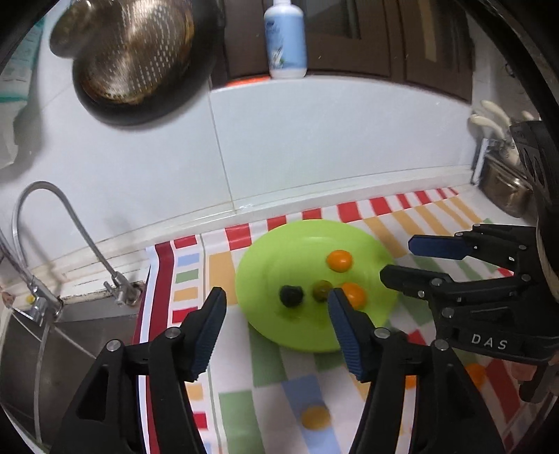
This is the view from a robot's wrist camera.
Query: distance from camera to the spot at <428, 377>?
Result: 4.9 centimeters
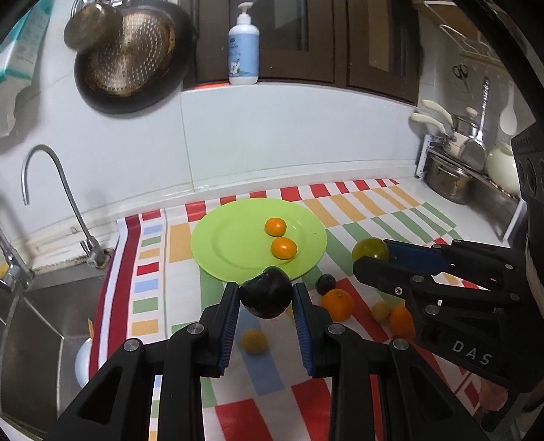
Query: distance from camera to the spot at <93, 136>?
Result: 28.0 centimeters
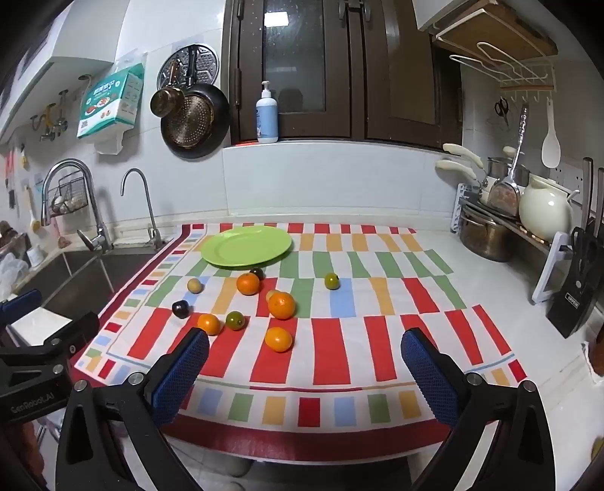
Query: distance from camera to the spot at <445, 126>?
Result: 56.8 centimeters
